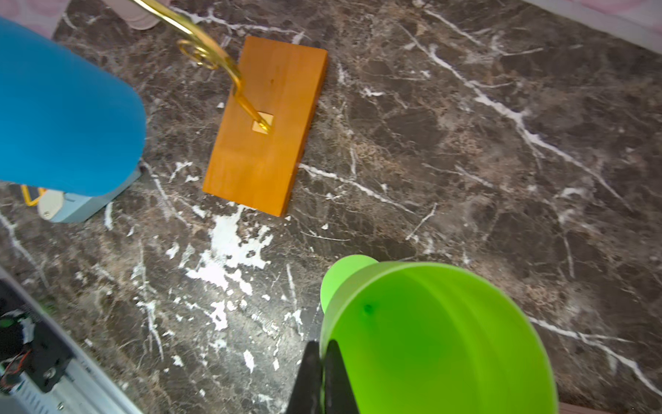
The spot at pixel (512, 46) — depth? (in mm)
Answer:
Roughly 316 mm.
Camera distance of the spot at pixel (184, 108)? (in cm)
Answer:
Roughly 37.4 cm.
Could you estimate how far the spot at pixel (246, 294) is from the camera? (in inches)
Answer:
Roughly 13.1 in.
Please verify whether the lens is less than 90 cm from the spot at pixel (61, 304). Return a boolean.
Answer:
True
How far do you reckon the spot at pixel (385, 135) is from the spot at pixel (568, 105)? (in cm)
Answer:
Roughly 20.5 cm.
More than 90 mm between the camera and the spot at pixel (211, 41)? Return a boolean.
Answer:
True
